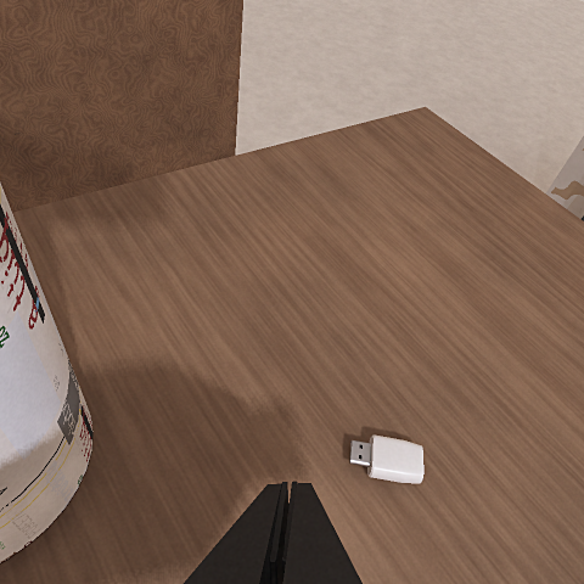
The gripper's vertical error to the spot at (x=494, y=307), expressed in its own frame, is 1.2 inches up.
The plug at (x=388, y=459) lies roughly 2.1 inches from the fingertips.
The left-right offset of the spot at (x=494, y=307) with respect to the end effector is 3.4 inches to the right.
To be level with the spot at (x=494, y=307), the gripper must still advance 4.6 inches.
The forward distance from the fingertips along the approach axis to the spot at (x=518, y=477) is 2.2 inches.
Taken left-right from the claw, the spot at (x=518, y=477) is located 3.0 inches to the right.
